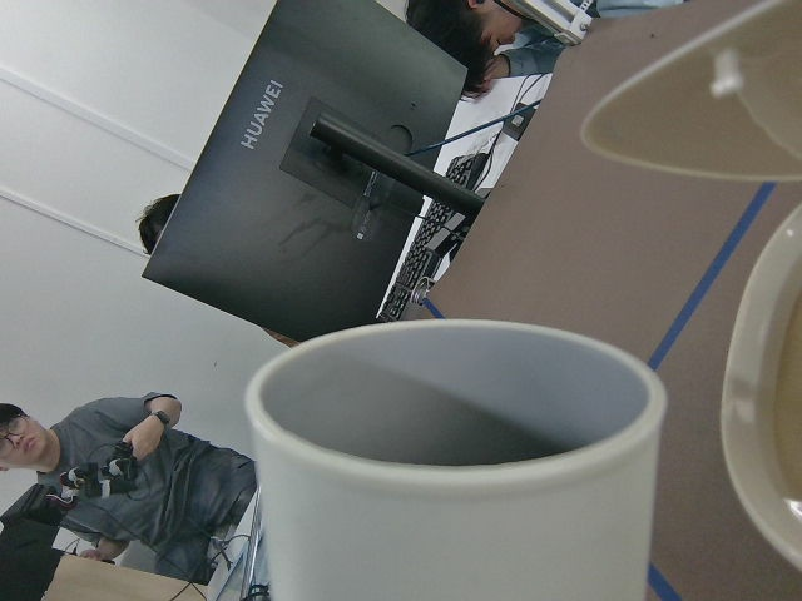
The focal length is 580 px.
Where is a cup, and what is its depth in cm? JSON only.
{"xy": [528, 487], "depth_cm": 8.5}
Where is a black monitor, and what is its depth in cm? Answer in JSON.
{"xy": [285, 234], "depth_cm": 80.9}
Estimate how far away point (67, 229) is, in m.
2.419
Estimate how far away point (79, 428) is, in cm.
199.3
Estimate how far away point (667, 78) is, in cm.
11.2
